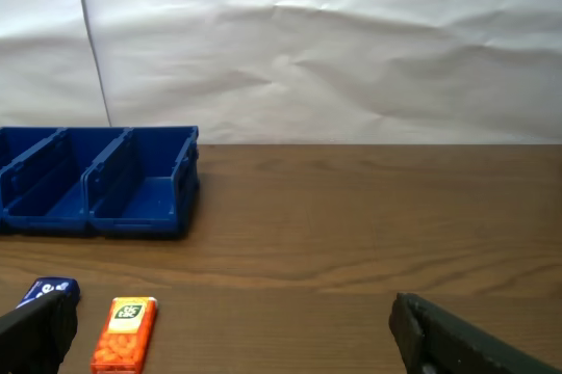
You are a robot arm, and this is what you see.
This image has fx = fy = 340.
Should the camera pan left to bring the blue box near (70, 284) to the centre of the shot?
yes
To push the blue tray near (43, 180) off the farther of the photo's left and right edges, which side of it do I poke, left or right?
left
